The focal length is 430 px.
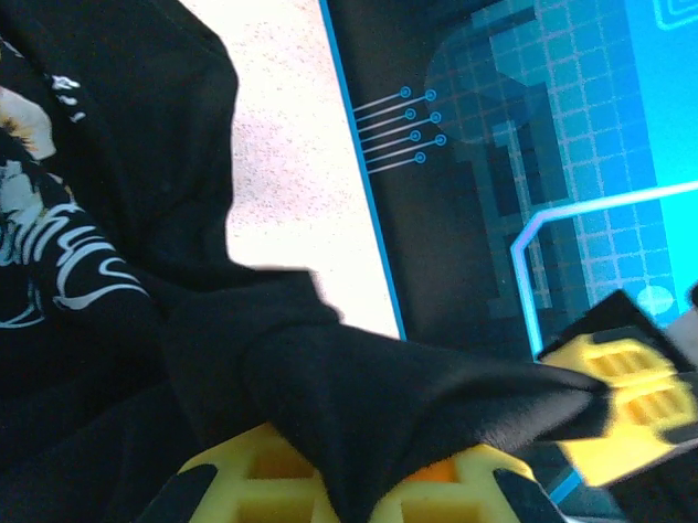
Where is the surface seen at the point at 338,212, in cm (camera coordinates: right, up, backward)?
(-1.5, 6.9, -60.4)

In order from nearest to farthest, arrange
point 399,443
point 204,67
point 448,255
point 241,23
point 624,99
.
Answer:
point 399,443
point 204,67
point 241,23
point 624,99
point 448,255

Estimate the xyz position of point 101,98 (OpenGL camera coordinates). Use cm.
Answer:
(-14.9, 9.8, -25.6)

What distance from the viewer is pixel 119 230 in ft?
0.83

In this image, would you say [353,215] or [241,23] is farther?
[353,215]

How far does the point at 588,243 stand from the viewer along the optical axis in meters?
0.63

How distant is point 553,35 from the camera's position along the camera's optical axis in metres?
0.61

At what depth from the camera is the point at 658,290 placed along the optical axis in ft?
1.99

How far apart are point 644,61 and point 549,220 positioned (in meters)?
0.24

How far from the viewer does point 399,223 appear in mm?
748

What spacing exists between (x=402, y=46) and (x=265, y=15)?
0.26 metres

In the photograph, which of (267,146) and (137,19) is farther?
(267,146)

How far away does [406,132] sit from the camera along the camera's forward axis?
2.351 feet

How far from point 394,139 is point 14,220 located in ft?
1.99

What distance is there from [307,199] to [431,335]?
1.190ft

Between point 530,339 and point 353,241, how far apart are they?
1.081 feet

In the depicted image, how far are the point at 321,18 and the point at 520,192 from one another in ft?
1.37

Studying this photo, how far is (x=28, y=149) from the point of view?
0.689ft

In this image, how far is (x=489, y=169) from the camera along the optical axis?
0.67 metres

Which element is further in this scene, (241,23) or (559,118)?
(559,118)

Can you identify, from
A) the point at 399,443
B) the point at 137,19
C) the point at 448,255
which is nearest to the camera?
the point at 399,443

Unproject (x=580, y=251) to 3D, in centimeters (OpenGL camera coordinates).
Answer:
(34.6, 1.6, -64.0)

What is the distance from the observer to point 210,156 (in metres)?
0.34
